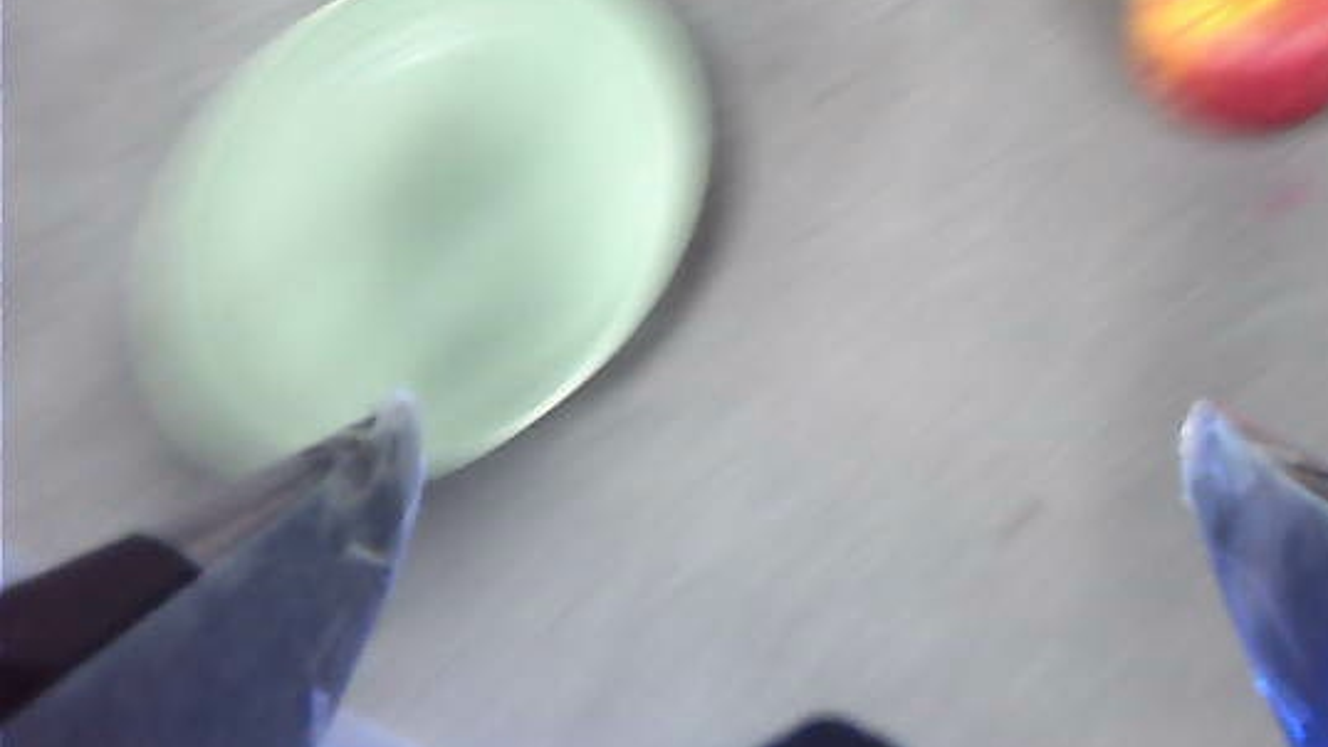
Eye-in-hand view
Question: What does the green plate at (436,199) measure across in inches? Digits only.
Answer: 9.6

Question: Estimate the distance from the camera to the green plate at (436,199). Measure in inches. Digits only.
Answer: 17.1

